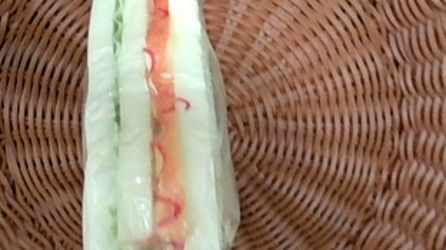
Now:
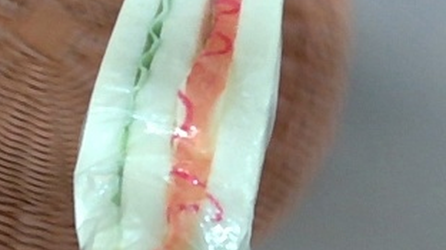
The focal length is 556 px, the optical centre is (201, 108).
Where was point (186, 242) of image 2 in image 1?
moved
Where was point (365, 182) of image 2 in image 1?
out of view
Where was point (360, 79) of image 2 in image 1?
out of view
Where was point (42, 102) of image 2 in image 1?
hidden
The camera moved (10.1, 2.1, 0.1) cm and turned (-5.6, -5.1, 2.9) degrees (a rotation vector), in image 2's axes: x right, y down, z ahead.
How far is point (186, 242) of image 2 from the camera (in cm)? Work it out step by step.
Match in image 1: it moved, so can't triangulate
Depth: about 12.8 cm
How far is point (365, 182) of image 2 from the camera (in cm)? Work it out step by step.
Match in image 1: out of view, so can't triangulate
Depth: about 31.7 cm
